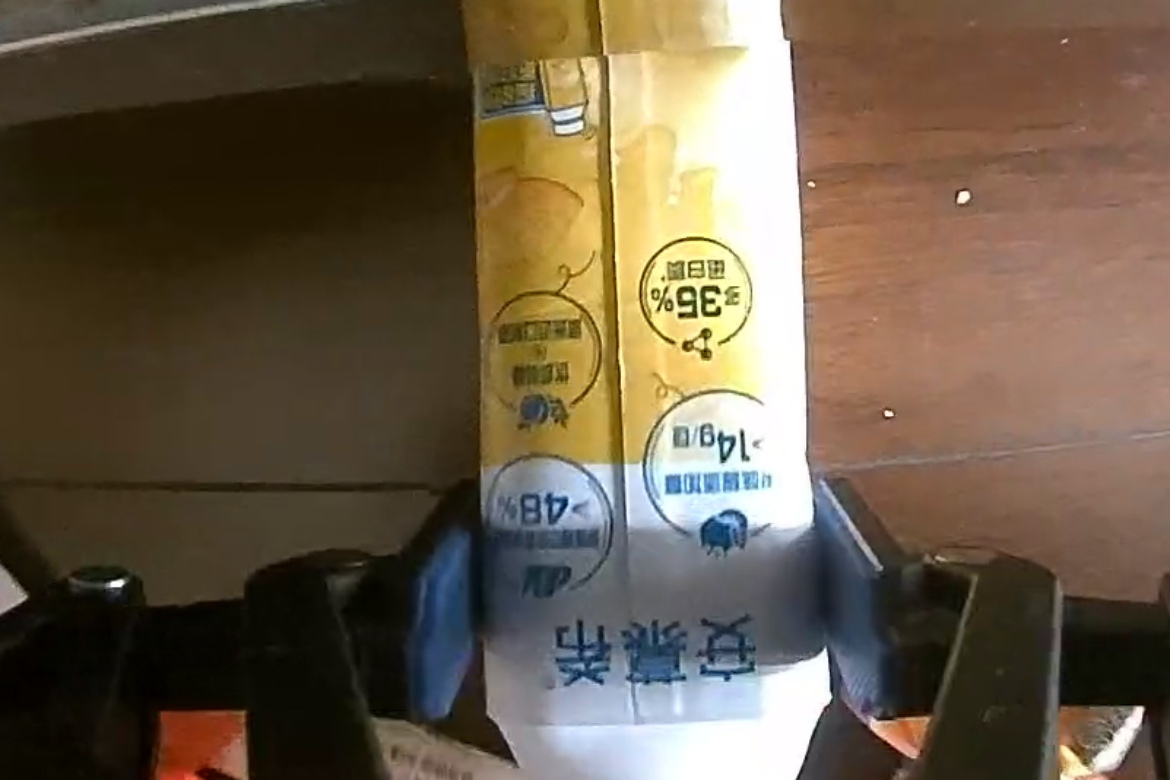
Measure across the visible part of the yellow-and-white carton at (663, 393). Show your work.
Actual size ≈ 3.9 cm
Opposite edges: (479, 403), (806, 386)
Apparent size = sqrt((806 - 479)^2 + (403 - 386)^2) = 327 px
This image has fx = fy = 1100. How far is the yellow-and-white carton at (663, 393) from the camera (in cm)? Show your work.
Distance from the camera = focal length * actual size / apparent size = 1100 * 3.9 / 327 = 13.1 cm
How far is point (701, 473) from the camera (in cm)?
12.3
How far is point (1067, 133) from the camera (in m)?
0.183
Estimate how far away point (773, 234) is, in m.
0.129
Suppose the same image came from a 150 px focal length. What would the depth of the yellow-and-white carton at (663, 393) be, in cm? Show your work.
Distance from the camera = focal length * actual size / apparent size = 150 * 3.9 / 327 = 1.8 cm
